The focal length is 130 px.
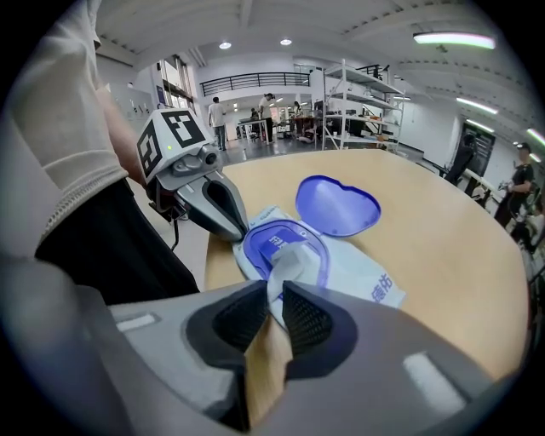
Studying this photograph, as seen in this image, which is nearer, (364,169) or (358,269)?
(358,269)

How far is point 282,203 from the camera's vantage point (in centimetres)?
27.9

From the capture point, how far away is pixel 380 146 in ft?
8.561

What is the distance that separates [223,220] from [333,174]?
0.359 metres

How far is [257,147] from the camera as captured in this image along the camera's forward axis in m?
3.551

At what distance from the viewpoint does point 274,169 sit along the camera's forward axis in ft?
1.487

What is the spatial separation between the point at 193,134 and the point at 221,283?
0.671 ft

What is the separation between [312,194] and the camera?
0.173 meters

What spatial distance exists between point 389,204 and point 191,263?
1480mm

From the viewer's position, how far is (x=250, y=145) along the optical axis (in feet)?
13.151

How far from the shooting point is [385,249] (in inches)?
6.18

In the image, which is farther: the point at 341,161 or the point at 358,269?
the point at 341,161

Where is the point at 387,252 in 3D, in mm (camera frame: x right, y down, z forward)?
(173, 54, 153)

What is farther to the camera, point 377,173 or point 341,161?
point 341,161

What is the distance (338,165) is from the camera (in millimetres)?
430

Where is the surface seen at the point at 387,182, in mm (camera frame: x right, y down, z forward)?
(353, -107, 312)

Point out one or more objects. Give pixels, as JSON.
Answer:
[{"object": "whitish wipe", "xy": [289, 256]}]

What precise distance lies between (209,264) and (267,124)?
4.255 meters
